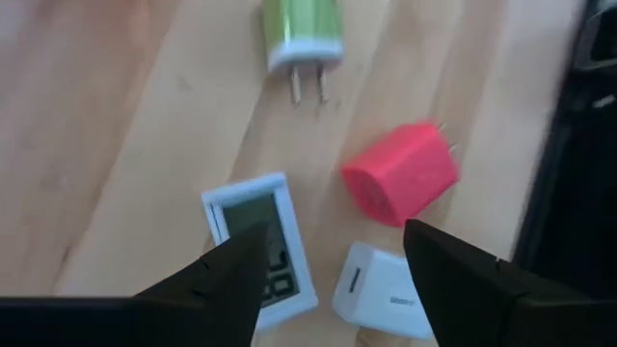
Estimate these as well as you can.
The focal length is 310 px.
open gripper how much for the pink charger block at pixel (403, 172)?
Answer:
49 millimeters
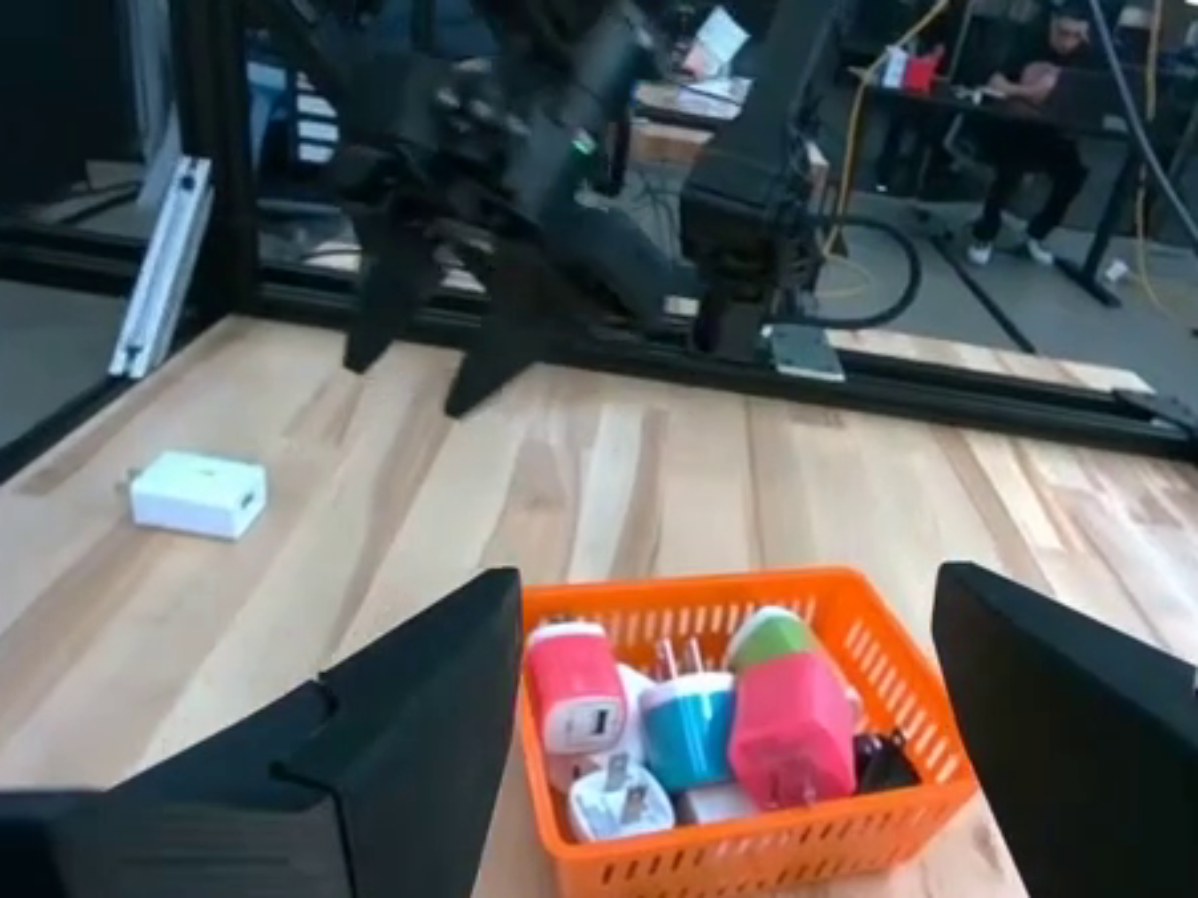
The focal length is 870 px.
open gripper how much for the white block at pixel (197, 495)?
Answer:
36 millimeters
